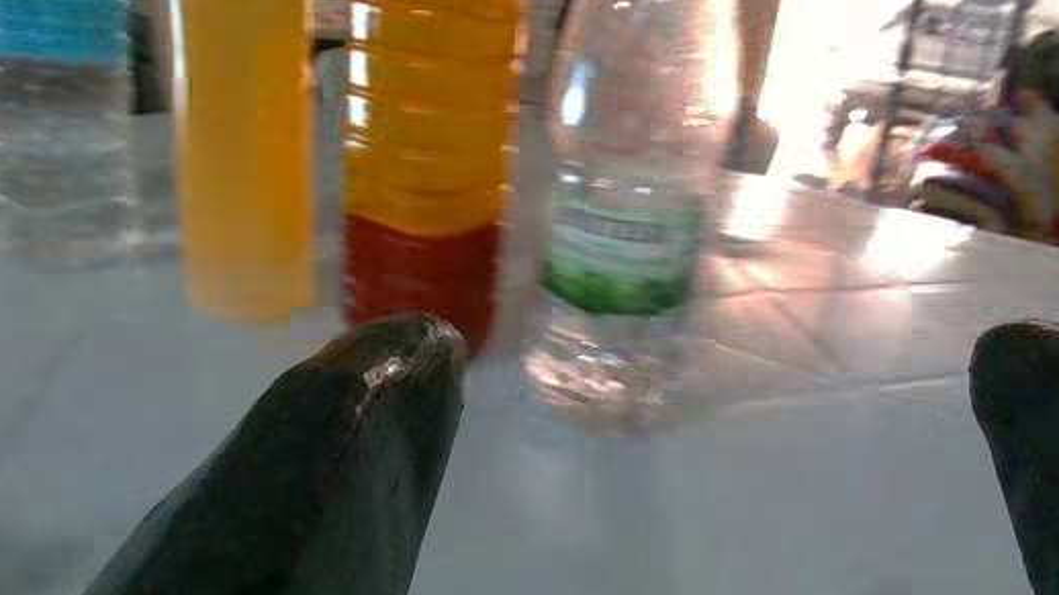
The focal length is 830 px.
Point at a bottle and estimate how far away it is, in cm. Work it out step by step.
Position in the image: (647, 82)
Endpoints: (553, 107), (728, 130)
Apparent span = √((728 − 553)² + (130 − 107)²) = 177 px
Real span ≈ 6.0 cm
Depth = focal length × real span ÷ apparent span = 830 × 6.0 ÷ 177 = 28.1 cm
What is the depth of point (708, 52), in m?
0.27
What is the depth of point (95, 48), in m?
0.34
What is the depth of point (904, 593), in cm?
24.5
